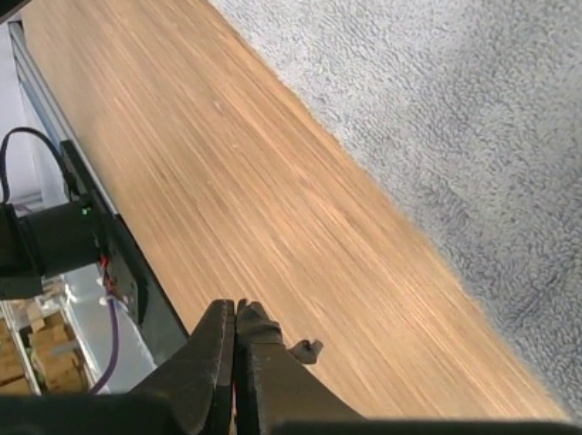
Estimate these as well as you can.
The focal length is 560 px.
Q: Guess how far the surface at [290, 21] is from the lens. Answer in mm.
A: Maybe 189mm.
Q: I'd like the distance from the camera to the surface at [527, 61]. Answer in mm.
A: 124mm or so.
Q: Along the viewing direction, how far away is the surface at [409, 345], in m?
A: Around 0.188m.
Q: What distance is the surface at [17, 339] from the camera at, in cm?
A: Maybe 382.5cm.
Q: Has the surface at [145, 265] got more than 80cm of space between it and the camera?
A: no
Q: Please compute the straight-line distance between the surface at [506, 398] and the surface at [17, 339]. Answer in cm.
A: My estimate is 427.4cm.
